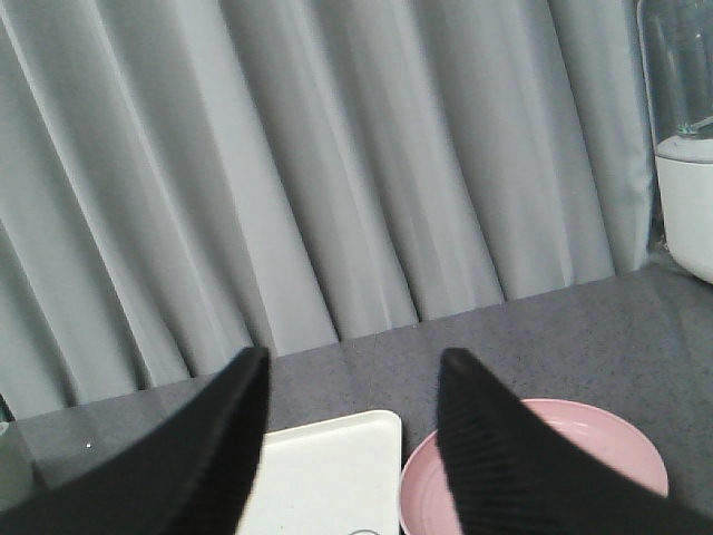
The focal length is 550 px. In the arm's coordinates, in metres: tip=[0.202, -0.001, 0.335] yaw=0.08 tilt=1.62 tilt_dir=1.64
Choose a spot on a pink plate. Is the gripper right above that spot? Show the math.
Pink plate: at (593, 428)
Going straight down, the gripper lands: below the picture
Offset right in the picture ≈ 0.124 m
Offset up in the picture ≈ 0.288 m
Picture right, in the arm's axes = (cos(yaw), sin(yaw)) = (cos(0.08), sin(0.08)) = (0.997, 0.080)
Picture up, in the arm's axes = (-sin(yaw), cos(yaw)) = (-0.080, 0.997)
Move = offset right · picture right + offset up · picture up = 0.124 · (0.997, 0.080) + 0.288 · (-0.080, 0.997) = (0.101, 0.297) m
Goal = tip + move = (0.202, -0.001) + (0.101, 0.297) = (0.303, 0.296) m
Length of the move = √(0.101² + 0.297²) = 0.314 m
Lined up (within 0.02 m)? 0.314 ≥ 0.02, so no
